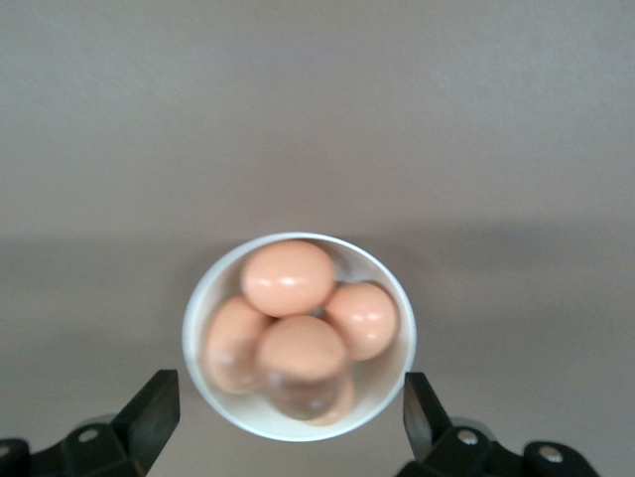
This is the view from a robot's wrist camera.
need distance the bowl at pixel (228, 412) to pixel (169, 365)
(Unit: cm) A rough figure will do.
approximately 6 cm
So how far away from us is the bowl at pixel (228, 412) in this picture (cm)? A rough figure will do.
approximately 21 cm
46 cm — is pixel (444, 139) closer than that to the camera?
yes
Estimate the real-world distance between pixel (453, 235) and pixel (365, 333). (Unit: cm) A rough figure will do.
approximately 9 cm
Distance of pixel (109, 338) from camera < 10 cm?
no
How much is the distance from pixel (613, 163) to pixel (444, 139) (cm)? A rough figure will do.
approximately 11 cm
Is distance camera to pixel (613, 163) smaller than 11 cm?
no
